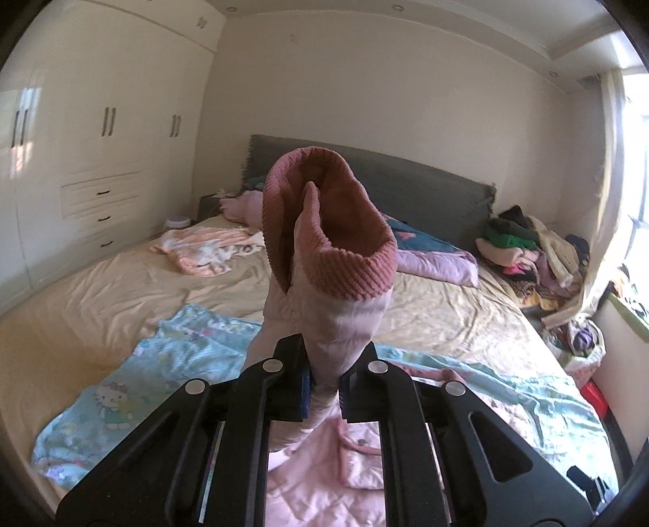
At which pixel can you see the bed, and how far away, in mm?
[425,315], 852 mm

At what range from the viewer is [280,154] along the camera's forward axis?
1911 millimetres

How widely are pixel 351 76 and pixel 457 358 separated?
7.437ft

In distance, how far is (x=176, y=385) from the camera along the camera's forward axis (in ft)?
1.293

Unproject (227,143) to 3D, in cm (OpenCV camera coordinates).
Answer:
(-95.3, -113.2, 216.0)

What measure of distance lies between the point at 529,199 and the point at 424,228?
50.85 inches

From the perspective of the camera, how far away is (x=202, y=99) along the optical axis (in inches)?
79.99

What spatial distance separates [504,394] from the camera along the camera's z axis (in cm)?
46.8

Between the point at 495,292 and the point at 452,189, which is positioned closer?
the point at 495,292

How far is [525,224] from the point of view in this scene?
1481 millimetres

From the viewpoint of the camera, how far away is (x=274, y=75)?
1.889m

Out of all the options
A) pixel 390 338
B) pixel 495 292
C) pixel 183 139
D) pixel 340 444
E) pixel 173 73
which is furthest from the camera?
pixel 183 139

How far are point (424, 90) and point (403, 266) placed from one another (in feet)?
5.596

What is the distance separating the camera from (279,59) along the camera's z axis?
1.828 meters

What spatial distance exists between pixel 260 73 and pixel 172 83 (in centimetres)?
86.2

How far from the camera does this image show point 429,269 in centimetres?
119.3

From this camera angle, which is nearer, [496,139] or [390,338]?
[390,338]

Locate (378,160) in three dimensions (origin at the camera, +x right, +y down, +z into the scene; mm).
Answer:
(440, -789, 1886)
